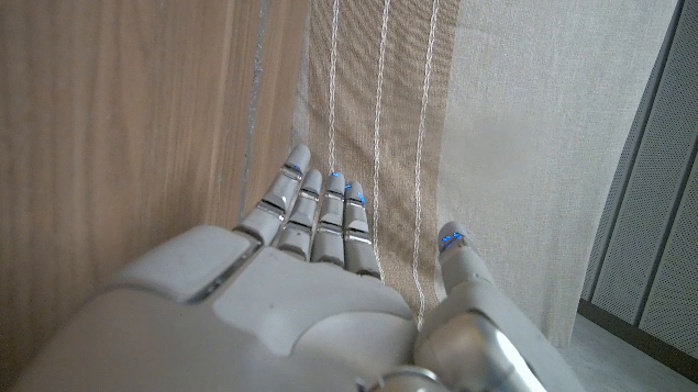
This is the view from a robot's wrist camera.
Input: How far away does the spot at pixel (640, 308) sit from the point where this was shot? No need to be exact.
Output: approximately 100 cm
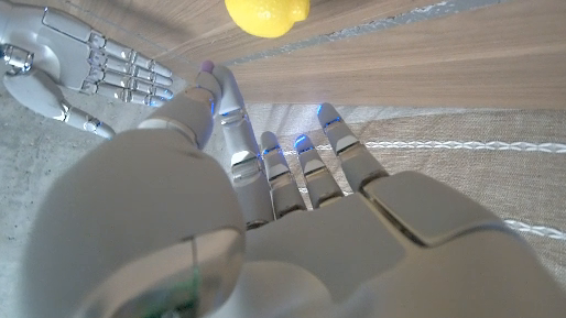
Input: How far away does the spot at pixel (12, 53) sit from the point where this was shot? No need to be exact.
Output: approximately 29 cm
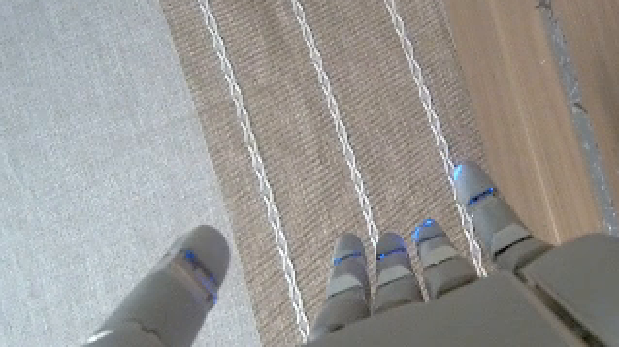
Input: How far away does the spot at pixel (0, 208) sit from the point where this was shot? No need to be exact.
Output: approximately 59 cm
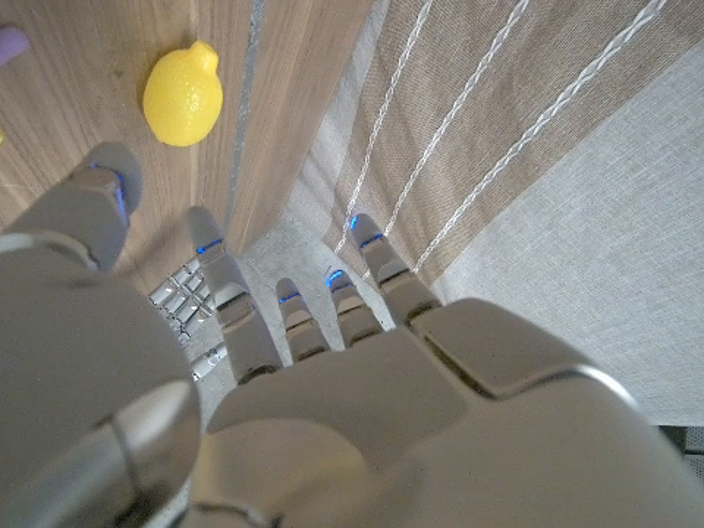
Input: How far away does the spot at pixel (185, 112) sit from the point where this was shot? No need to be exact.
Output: approximately 25 cm
